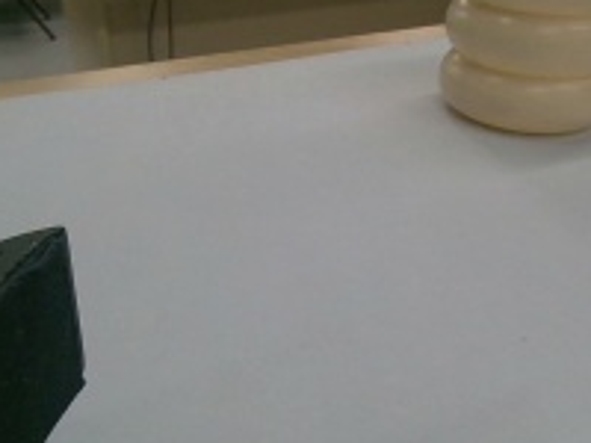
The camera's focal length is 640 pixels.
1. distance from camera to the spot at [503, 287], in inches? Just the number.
9.4
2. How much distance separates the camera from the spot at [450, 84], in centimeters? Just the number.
37.3
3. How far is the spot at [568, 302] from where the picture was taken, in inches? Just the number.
9.1
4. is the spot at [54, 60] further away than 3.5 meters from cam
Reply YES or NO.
NO
